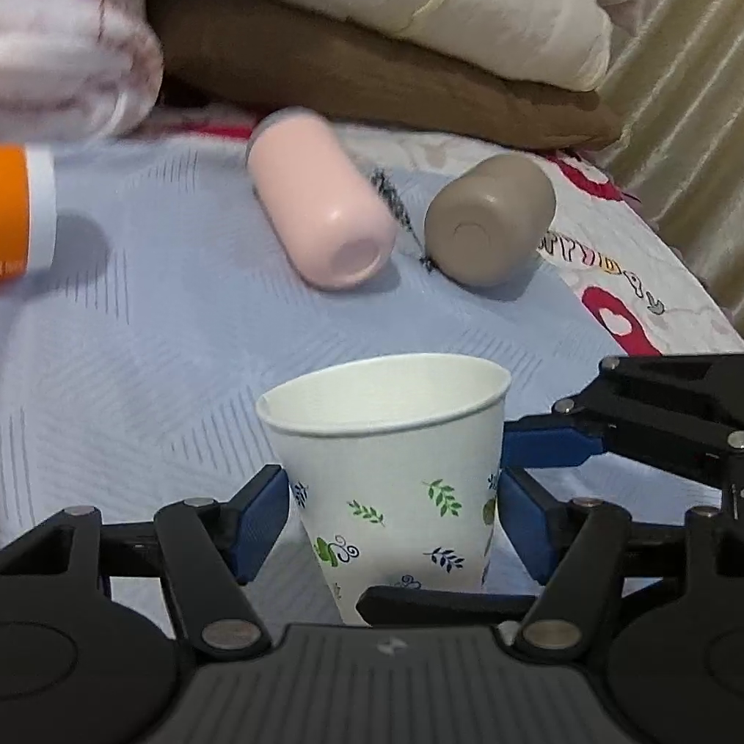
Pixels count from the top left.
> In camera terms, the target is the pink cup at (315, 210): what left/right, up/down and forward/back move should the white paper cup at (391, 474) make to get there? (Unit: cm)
3.9 centimetres left, 10.2 centimetres up and 15.5 centimetres forward
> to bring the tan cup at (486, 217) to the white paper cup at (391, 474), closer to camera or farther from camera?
Closer
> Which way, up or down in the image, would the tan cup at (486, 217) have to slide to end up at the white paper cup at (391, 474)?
Down
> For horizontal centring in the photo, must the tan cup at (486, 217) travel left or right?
Left
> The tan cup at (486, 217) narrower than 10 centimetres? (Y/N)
Y
